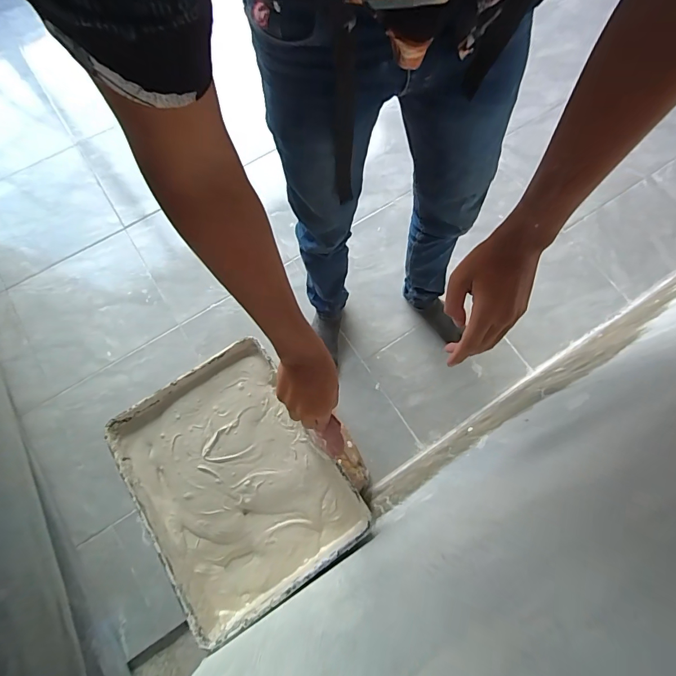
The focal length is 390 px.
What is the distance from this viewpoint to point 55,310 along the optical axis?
46.41 inches

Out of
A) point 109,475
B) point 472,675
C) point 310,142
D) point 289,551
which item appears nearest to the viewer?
point 472,675

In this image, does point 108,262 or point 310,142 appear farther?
point 108,262

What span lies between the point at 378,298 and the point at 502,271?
0.823 m

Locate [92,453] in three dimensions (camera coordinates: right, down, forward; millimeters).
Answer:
(-668, 314, 1060)

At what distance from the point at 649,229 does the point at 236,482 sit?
1.444m

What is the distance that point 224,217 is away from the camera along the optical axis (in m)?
0.354

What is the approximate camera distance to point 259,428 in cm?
62.6

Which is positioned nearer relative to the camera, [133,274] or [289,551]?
[289,551]

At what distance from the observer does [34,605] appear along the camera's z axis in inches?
25.82

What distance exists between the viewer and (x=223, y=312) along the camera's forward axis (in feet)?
3.856

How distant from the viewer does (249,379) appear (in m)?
0.643

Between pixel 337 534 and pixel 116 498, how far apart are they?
2.447 ft

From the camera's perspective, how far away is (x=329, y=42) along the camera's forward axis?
0.409 metres

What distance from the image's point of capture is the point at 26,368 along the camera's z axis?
3.643 feet

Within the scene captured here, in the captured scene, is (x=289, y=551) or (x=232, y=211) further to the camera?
(x=289, y=551)

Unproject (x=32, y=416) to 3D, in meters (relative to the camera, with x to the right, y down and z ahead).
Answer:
(-0.827, 0.213, 1.059)

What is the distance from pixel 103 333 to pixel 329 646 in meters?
1.130

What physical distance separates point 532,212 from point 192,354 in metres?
0.992

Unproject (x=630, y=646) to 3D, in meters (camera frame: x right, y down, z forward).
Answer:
(0.105, 0.111, 0.141)

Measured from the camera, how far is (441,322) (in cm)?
115.0

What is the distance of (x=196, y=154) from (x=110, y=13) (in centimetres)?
13.0

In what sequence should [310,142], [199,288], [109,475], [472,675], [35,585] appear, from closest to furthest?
[472,675]
[310,142]
[35,585]
[109,475]
[199,288]
